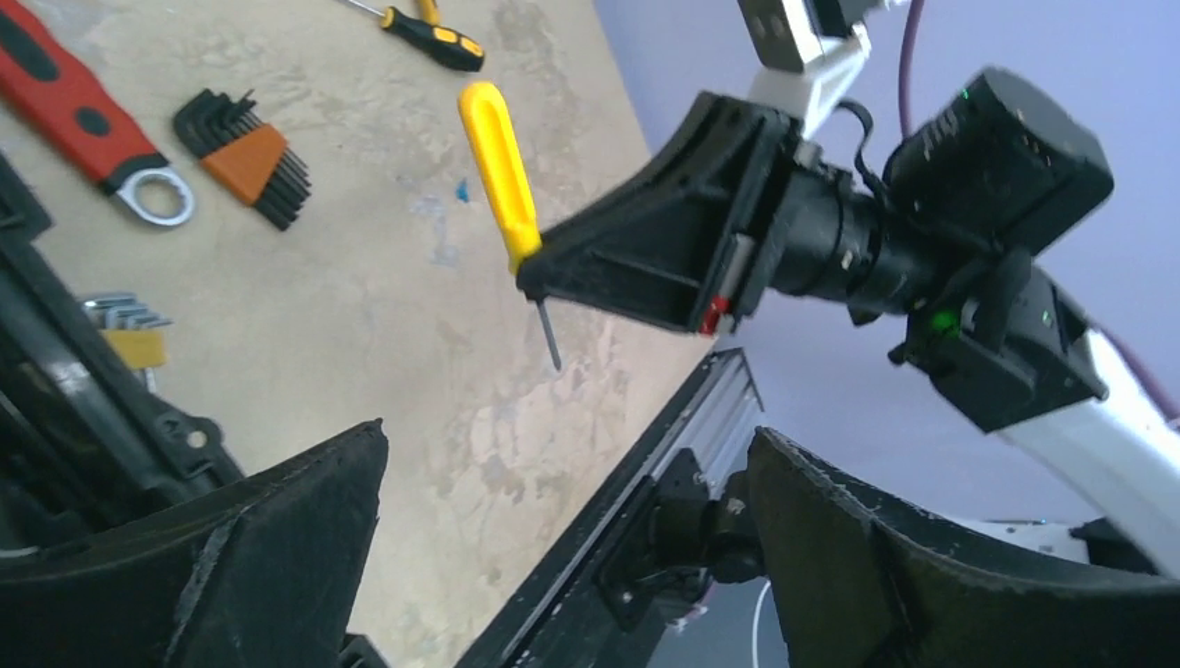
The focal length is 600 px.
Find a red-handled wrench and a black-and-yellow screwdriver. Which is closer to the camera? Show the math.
Red-handled wrench: pixel (50, 89), depth ≈ 26.8 cm
Black-and-yellow screwdriver: pixel (452, 49), depth ≈ 45.9 cm
Comparison: 26.8 < 45.9
Closer: red-handled wrench
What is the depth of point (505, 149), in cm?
22.3
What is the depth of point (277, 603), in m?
0.095
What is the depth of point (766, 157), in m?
0.239
